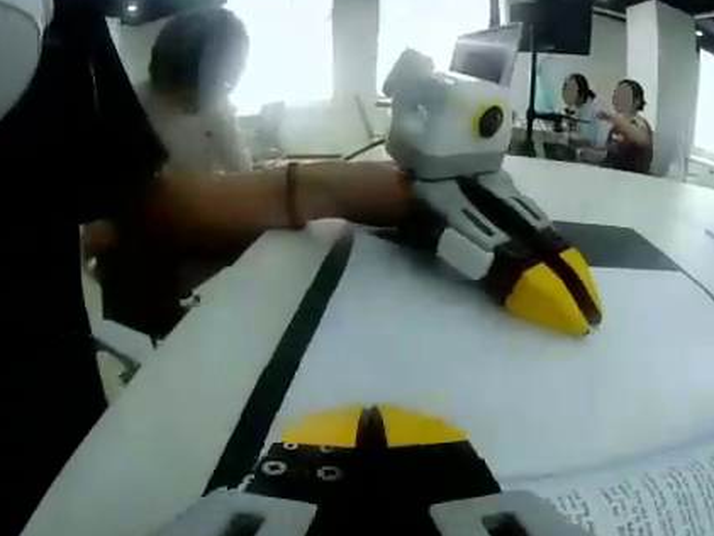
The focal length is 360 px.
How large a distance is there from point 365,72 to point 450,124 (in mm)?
4473

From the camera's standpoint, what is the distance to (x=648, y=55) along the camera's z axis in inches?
98.33

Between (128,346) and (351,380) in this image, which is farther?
(128,346)

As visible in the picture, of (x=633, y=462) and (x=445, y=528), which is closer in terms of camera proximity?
(x=445, y=528)

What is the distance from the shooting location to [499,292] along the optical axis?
21.2 cm

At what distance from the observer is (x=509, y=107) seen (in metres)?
0.195

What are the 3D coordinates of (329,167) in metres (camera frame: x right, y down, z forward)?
(-0.022, -0.081, 0.279)

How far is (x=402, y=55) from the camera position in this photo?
0.632 ft

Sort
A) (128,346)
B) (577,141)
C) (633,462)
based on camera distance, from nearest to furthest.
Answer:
1. (633,462)
2. (128,346)
3. (577,141)

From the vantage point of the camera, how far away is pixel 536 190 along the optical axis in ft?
1.475

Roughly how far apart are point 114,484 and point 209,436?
4.5 cm

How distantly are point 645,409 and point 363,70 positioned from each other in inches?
182.22

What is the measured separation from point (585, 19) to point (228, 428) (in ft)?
7.159

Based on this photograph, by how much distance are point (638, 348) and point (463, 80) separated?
18.4 centimetres

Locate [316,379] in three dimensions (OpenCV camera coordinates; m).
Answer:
(-0.018, 0.048, 0.149)

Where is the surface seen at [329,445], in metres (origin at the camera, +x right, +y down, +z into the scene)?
(-0.007, 0.045, 0.082)

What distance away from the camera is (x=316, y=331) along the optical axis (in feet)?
0.590

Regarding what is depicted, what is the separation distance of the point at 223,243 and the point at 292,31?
183.97 inches

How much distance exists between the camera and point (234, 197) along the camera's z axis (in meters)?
0.299

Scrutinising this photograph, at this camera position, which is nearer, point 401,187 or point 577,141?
point 401,187

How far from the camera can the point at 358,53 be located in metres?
3.899

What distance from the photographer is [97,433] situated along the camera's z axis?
10.8 centimetres

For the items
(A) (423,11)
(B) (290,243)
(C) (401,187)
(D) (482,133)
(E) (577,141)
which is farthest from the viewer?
(A) (423,11)
